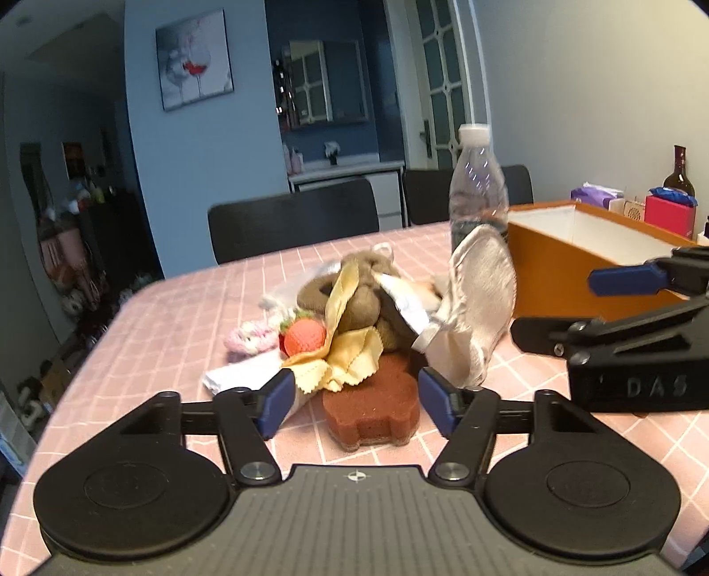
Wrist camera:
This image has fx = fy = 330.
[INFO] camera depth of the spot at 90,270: 2.217 m
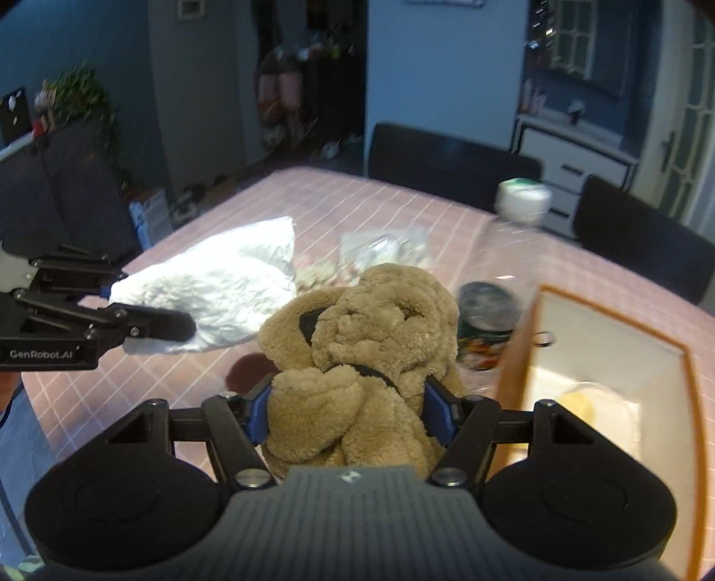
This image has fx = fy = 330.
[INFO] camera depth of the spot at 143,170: 1.923 m
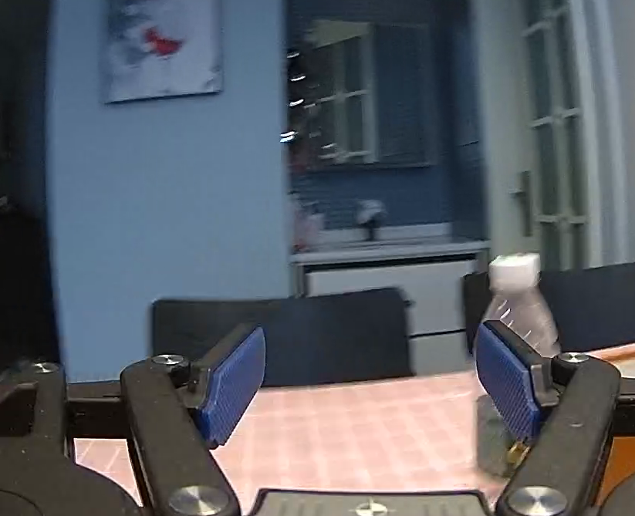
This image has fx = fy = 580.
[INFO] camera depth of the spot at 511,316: 0.372 m
